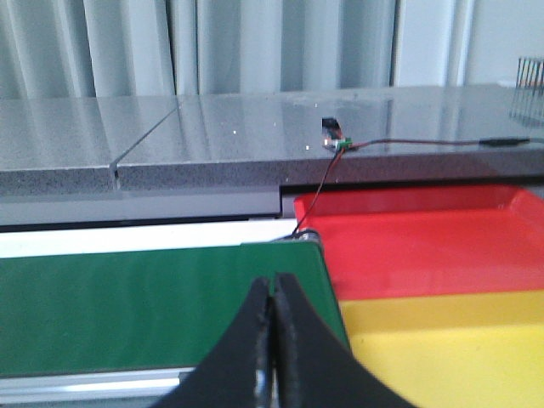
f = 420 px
### Bucketing x into two bins where bin 0 is the right half, which does the part of the yellow tray @ column 457, row 350 fall in, column 0 or column 1? Answer in JSON.
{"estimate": "column 0"}

### If the camera were level and pointing due north, would the red tray @ column 422, row 241 be toward the west or east? Answer in JSON.
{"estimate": "east"}

### To turn away from the red tray @ column 422, row 241, should the wrist camera pan left or right? Answer in JSON.
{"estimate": "left"}

